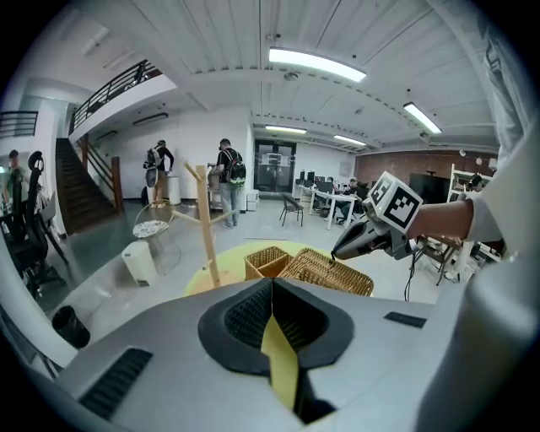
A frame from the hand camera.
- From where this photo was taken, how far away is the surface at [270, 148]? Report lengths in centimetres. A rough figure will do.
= 480
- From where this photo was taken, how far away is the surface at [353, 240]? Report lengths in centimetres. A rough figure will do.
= 23
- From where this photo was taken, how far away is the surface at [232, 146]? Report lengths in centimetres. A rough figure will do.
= 290
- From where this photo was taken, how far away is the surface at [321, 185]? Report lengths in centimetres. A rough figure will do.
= 307
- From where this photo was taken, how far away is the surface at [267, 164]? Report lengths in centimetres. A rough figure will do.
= 501
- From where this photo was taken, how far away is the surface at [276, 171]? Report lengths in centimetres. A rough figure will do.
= 513
